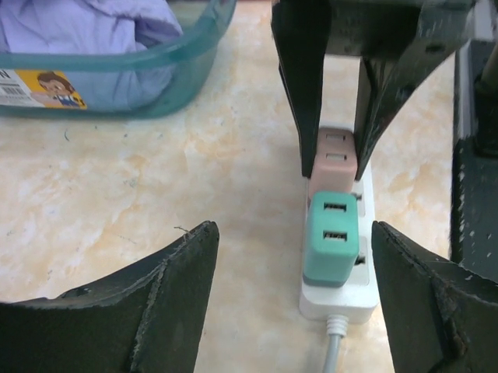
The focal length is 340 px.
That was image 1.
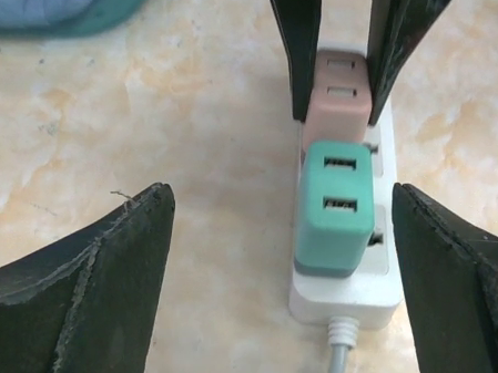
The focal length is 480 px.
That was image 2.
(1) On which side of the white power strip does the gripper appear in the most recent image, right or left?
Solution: left
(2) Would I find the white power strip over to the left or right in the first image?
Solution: right
